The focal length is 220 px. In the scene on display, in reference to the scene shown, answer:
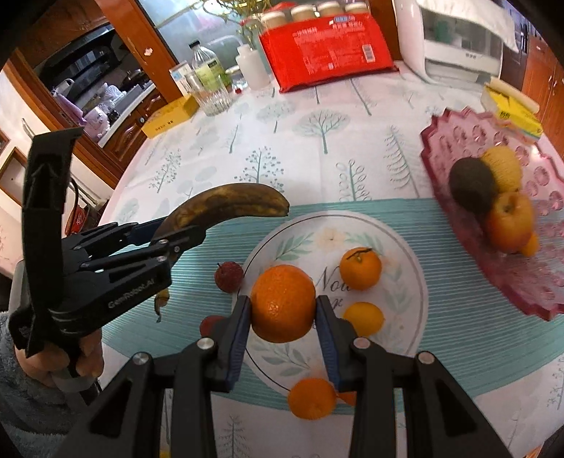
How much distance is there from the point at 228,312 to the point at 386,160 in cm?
27.6

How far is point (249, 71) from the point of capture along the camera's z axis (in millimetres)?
460

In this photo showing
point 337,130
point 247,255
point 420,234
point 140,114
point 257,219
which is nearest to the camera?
point 420,234

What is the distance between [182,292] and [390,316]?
24.5 centimetres

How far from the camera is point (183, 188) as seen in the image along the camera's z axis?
1.192ft

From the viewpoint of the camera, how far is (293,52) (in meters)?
0.355

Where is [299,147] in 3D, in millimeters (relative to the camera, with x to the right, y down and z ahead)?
(26, -126, 324)

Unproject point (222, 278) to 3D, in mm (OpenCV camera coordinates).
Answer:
(-63, 52, 221)

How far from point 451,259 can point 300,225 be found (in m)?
0.177

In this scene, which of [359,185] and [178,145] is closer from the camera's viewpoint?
[359,185]

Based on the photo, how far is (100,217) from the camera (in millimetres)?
1074

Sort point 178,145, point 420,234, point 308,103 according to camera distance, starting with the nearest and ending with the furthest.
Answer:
point 420,234 < point 308,103 < point 178,145

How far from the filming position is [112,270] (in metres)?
0.100

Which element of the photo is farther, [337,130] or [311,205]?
[337,130]

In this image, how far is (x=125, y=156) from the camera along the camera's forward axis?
1.154 meters

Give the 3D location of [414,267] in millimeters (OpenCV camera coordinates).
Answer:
(134, 37, 192)

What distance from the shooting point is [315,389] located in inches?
5.50

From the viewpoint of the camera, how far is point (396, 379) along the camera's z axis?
0.059 meters

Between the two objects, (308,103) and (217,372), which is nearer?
(217,372)

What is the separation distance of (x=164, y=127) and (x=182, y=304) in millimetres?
550

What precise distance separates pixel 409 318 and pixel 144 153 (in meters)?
0.706

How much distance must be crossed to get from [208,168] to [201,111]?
0.955 feet

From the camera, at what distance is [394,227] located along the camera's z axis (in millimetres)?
219
